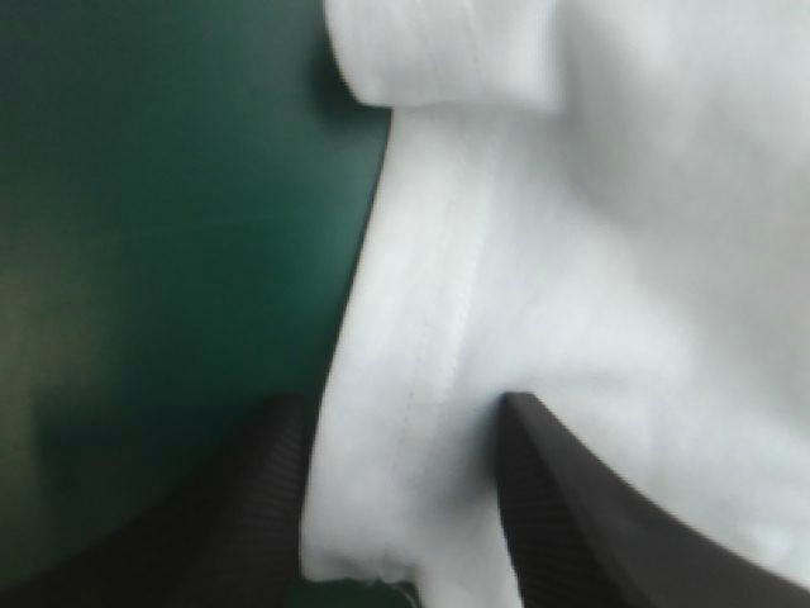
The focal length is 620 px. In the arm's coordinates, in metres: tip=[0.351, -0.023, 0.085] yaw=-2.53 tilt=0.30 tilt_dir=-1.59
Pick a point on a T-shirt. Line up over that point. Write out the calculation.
T-shirt: at (418, 381)
Where the gripper would land: (408, 437)
Error right in the picture ≈ 0.001 m
Error up in the picture ≈ 0.012 m
Picture right, in the arm's axes = (cos(yaw), sin(yaw)) = (cos(-2.53), sin(-2.53)) = (-0.819, -0.574)
Picture up, in the arm's axes = (-sin(yaw), cos(yaw)) = (0.574, -0.819)
Move = error right × picture right + error up × picture up = 0.001 × (-0.819, -0.574) + 0.012 × (0.574, -0.819) = (0.006, -0.010) m
New position = tip + move = (0.351, -0.023) + (0.006, -0.010) = (0.357, -0.033) m
Distance to move = √(0.006² + (-0.010)²) = 0.012 m
Already lined up (within 0.02 m)? 0.012 < 0.02, so yes
